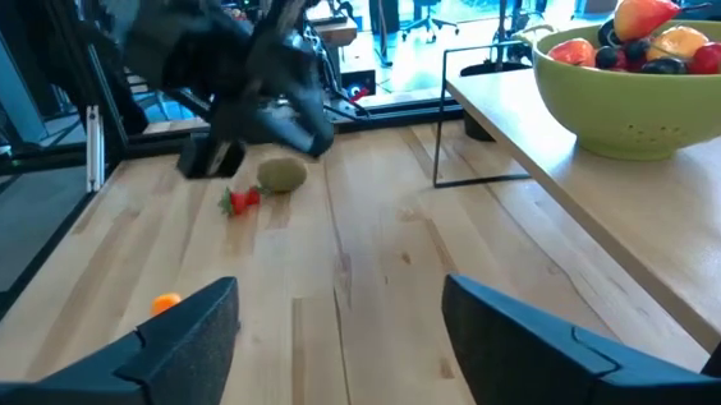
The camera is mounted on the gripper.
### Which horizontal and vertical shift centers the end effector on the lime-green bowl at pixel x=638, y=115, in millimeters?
184 to the right; 33 up

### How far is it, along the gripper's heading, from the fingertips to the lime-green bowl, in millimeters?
159

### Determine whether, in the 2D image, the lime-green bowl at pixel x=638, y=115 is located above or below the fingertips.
above

